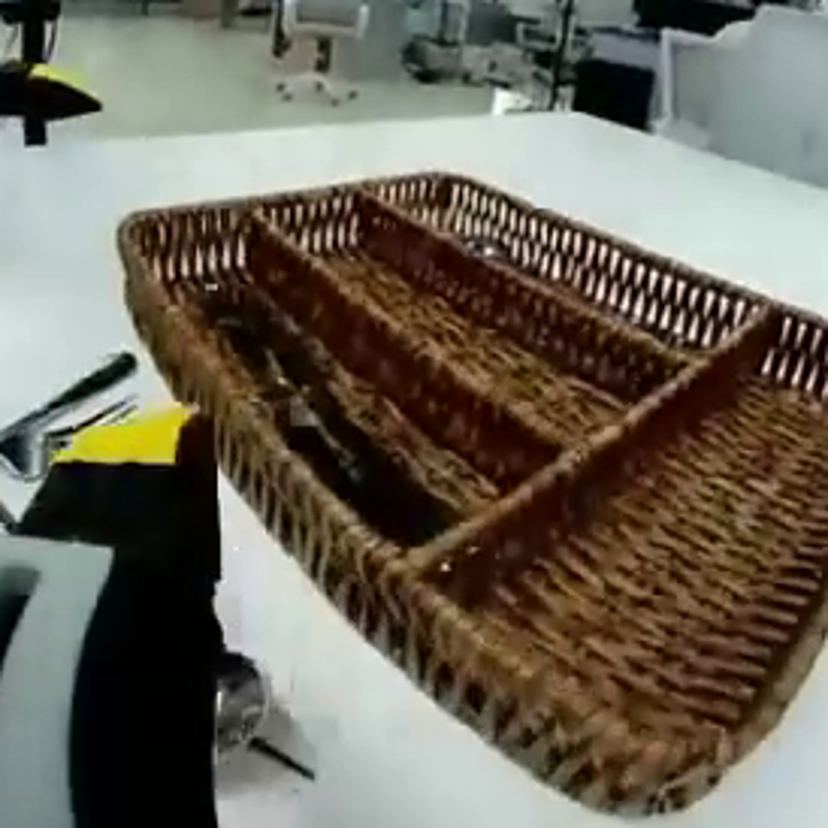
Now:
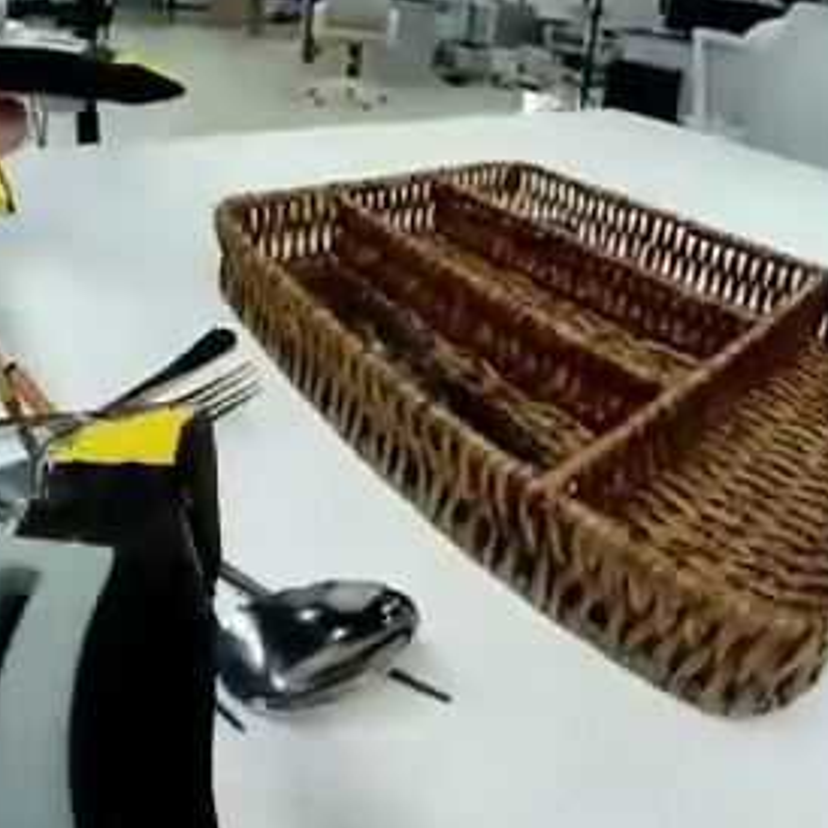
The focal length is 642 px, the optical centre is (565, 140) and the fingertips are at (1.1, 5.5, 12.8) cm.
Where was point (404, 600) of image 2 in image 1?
[254, 675]
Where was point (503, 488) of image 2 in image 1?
[361, 565]
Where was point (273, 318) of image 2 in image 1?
[165, 347]
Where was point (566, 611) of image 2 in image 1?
[441, 690]
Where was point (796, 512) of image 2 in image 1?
[716, 583]
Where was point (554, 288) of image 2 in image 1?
[474, 314]
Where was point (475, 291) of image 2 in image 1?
[375, 323]
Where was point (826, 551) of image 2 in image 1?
[745, 632]
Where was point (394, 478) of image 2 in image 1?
[273, 527]
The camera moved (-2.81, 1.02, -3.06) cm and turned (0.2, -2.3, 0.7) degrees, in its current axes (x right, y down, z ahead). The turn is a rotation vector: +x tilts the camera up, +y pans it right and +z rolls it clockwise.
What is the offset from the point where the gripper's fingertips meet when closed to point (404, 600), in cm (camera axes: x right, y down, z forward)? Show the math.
Match in image 1: (254, 675)
Lens distortion: too large to triangulate
Depth by eye ≈ 14.2 cm
Right of the camera ≈ -4.5 cm
Down from the camera ≈ 13.0 cm
Offset = (right, down, depth) − fingertips = (-4.5, 13.0, 14.2) − (1.1, 5.5, 12.8) = (-5.6, 7.5, 1.4) cm
Between the fingers? no
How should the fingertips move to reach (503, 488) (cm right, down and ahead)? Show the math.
Match in image 1: (361, 565)
Lens distortion: too large to triangulate
Depth by eye ≈ 17.0 cm
Right of the camera ≈ -1.9 cm
Down from the camera ≈ 10.3 cm
Offset = (right, down, depth) − fingertips = (-1.9, 10.3, 17.0) − (1.1, 5.5, 12.8) = (-3.0, 4.8, 4.2) cm
Between the fingers? no
